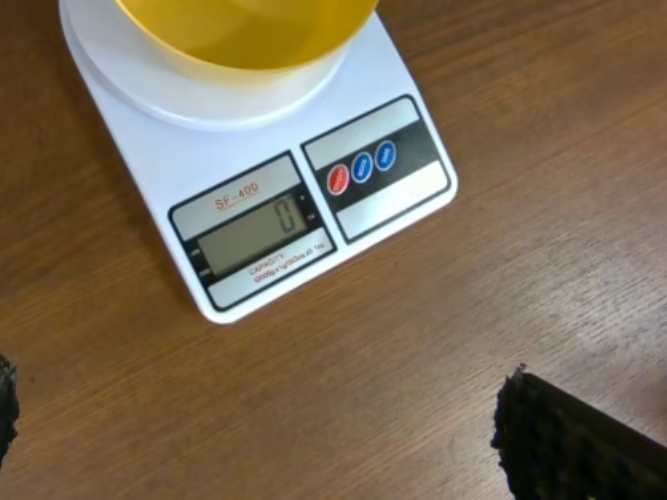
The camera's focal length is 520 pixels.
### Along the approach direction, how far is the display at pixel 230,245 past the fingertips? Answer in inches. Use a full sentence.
In the gripper's forward direction, the gap from the tips to the display at pixel 230,245 measures 5.8 in.

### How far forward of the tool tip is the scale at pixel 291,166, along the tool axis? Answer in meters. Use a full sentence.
The scale at pixel 291,166 lies ahead of the gripper tips, along the gripper axis, by 0.171 m.

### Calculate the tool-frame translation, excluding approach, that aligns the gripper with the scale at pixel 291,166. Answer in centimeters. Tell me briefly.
Shift 1.3 cm to the right and 2.1 cm down.

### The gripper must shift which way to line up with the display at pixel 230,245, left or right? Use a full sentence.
In this image, the display at pixel 230,245 sits on the gripper's left.

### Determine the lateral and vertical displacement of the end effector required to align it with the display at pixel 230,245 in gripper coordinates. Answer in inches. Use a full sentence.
Move the gripper 0.6 in to the left and 2.0 in down.

